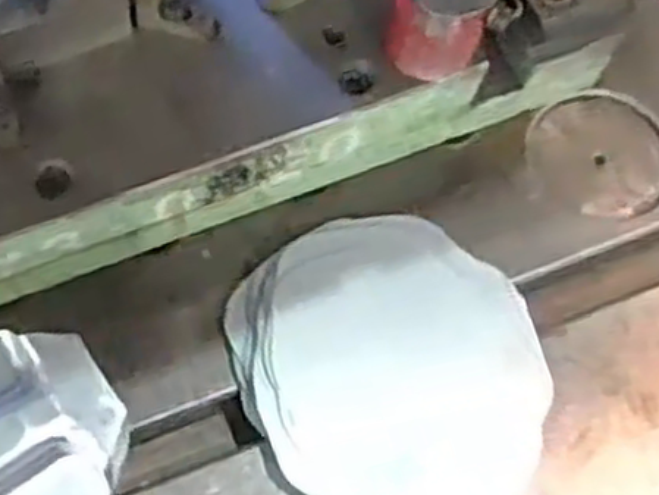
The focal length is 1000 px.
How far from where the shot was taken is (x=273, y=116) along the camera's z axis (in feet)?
1.780

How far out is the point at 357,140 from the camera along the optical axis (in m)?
0.581

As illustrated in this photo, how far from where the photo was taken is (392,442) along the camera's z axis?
0.551 meters

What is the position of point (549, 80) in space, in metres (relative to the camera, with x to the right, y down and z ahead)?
(0.124, -0.098, 0.616)

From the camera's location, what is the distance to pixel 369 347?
557 mm

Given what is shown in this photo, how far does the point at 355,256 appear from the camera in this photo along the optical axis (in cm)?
56.4

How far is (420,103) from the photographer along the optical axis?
0.576 meters

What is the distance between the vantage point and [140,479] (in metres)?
0.605

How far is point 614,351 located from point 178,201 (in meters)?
0.259

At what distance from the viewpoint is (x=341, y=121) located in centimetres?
55.6

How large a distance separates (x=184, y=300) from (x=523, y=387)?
19.4 centimetres

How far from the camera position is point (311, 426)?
0.540 meters

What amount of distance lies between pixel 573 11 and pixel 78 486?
0.365 m

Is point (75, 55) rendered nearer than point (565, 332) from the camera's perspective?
Yes

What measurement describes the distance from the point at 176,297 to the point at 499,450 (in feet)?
0.647

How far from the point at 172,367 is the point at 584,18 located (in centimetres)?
29.9

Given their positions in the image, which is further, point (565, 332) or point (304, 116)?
point (565, 332)

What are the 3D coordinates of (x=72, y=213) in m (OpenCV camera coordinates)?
(-0.137, -0.018, 0.518)

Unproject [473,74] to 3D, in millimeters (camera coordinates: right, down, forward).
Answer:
(76, -96, 577)

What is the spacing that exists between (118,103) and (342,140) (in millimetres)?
127
